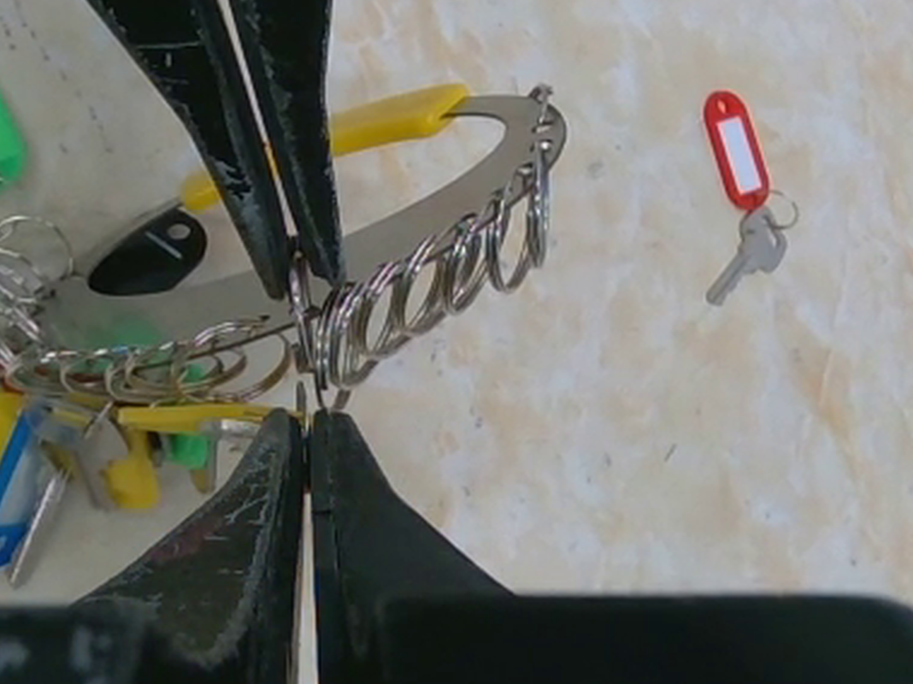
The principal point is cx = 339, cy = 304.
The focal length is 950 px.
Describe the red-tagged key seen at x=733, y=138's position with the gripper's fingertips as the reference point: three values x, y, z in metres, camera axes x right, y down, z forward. (0.160, -0.086, 0.224)
